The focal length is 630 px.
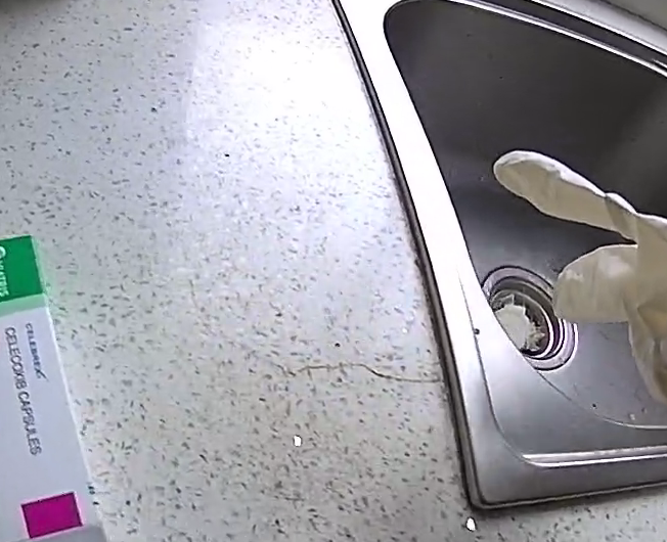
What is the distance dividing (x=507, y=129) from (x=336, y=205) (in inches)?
14.60

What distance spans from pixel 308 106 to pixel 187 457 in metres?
0.20

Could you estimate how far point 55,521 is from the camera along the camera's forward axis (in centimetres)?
15.9

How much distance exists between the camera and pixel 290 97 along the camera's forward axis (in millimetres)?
331

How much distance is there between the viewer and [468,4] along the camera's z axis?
48.3 centimetres

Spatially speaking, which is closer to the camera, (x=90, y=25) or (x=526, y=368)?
(x=526, y=368)

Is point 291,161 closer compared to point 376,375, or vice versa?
point 376,375

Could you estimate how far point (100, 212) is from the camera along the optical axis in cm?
25.5

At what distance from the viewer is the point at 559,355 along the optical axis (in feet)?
1.87

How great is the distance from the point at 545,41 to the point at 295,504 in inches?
18.80

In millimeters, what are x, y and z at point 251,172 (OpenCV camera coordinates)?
(-37, -47, 291)

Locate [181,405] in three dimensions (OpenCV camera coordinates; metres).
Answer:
(-0.055, 0.048, 0.218)

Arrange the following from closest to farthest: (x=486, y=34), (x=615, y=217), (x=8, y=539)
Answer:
(x=8, y=539) < (x=615, y=217) < (x=486, y=34)

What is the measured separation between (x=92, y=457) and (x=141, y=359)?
4.2 cm

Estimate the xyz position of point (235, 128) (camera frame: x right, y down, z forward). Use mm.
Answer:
(-46, -72, 305)

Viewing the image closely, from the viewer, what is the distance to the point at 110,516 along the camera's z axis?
18.8cm

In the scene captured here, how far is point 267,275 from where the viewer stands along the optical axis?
0.26 meters

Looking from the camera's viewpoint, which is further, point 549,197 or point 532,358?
point 532,358

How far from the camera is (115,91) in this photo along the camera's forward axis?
300 millimetres

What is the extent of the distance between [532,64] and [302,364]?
427 mm

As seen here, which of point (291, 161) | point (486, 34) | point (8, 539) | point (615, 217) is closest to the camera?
point (8, 539)

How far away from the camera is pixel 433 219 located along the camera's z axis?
0.996 feet

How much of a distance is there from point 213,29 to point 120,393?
23.6cm
